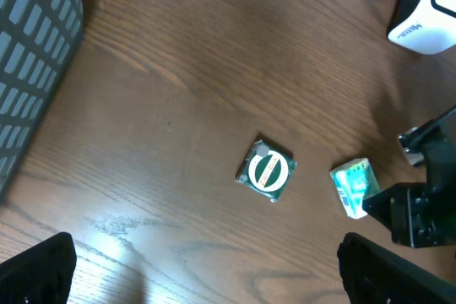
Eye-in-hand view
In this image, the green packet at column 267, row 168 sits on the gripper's right.
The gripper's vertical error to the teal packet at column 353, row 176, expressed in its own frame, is 0.13 m down.
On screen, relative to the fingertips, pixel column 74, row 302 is lower.
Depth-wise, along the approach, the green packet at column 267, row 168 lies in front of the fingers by 0.26 m.
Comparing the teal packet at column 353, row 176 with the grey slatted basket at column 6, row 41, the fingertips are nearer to the grey slatted basket.
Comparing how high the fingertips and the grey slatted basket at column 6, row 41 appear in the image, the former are lower.
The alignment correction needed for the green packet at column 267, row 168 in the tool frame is 0.09 m to the right and 0.11 m down.
